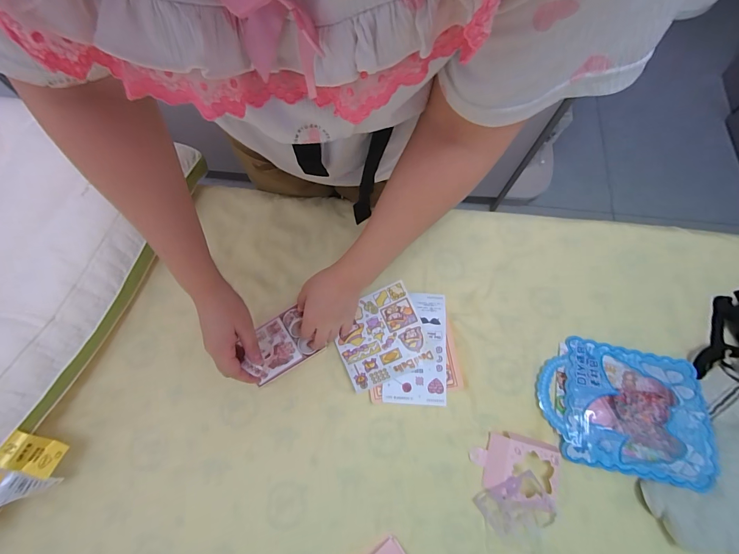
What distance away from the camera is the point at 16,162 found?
22.05 inches

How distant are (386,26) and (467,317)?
0.47m

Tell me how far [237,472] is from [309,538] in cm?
13.8

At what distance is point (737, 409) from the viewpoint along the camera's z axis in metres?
0.50

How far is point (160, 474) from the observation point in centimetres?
50.0

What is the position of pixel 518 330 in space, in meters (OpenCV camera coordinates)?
(0.250, 0.090, 0.568)

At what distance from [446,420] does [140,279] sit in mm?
538

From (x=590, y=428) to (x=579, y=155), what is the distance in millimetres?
1347

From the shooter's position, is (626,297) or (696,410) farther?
(626,297)

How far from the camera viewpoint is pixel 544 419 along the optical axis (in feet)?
1.69

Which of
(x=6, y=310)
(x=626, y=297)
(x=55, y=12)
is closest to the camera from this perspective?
(x=55, y=12)

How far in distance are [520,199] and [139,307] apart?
1234 mm

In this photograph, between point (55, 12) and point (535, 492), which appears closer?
point (55, 12)

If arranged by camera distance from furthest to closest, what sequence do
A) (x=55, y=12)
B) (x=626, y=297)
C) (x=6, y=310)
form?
1. (x=626, y=297)
2. (x=6, y=310)
3. (x=55, y=12)

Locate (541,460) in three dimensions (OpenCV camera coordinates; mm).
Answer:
(251, 268, 495)

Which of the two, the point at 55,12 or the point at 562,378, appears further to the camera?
the point at 562,378

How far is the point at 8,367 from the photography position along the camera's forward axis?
1.427ft

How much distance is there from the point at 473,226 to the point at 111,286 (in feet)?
2.01

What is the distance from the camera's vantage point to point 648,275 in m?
0.60

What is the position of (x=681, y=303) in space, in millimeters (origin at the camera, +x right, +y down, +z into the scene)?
(539, 45, 587)

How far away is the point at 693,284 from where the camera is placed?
0.61 meters

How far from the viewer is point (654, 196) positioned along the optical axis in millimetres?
1236

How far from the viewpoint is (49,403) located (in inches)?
18.06
